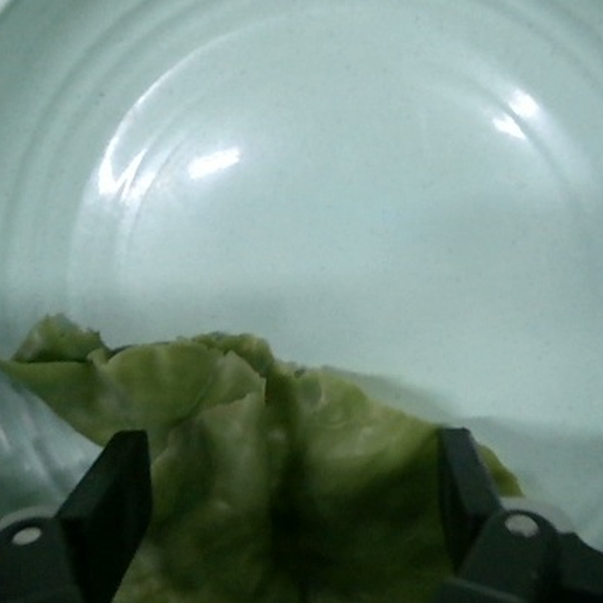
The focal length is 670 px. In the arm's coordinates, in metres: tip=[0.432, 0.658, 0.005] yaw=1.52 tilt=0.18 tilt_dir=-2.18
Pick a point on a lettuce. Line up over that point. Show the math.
Lettuce: pixel (274, 464)
Going straight down, the gripper lands at: (293, 450)
Gap right in the image: about 0.000 m
Gap up in the image: about 0.004 m
Image right, in the arm's axes = (cos(yaw), sin(yaw)) = (cos(1.52), sin(1.52)) = (0.051, 0.999)
Image up, in the arm's axes = (-sin(yaw), cos(yaw)) = (-0.999, 0.051)
Move = gap right * image right + gap up * image up = 0.000 * (0.051, 0.999) + 0.004 * (-0.999, 0.051) = (-0.004, 0.000) m
New position = tip + move = (0.432, 0.658) + (-0.004, 0.000) = (0.428, 0.658) m
Distance to move = sqrt((-0.004)^2 + 0.000^2) = 0.004 m
Lined up already (within 0.02 m)? 0.004 < 0.02, so yes
